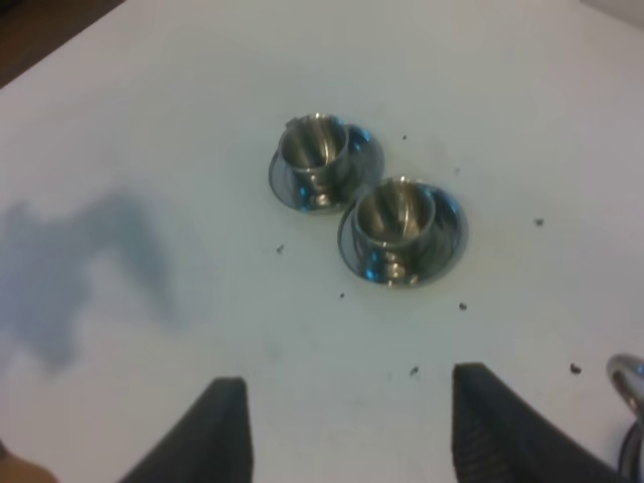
Query: Can you see whether the point at (431, 468) or the point at (441, 229) is farther from the camera?
Result: The more distant is the point at (441, 229).
Query: what is distance of the point at (449, 347) to the camera
Result: The depth is 17.1 inches.
Query: what's the real distance the point at (49, 177) to the point at (449, 347)
Result: About 17.3 inches apart.
Query: So how far away from us is the point at (196, 354) in this picture?
Result: Its depth is about 19.0 inches.
Query: Who is nearer to the camera, the point at (464, 216) or the point at (49, 177)?
Result: The point at (464, 216), it seems.
Query: Say the depth of the point at (197, 301).
Result: About 20.0 inches.
Query: Based on this photo, what's the distance between the point at (197, 301) and the point at (441, 229)?
Result: approx 8.1 inches
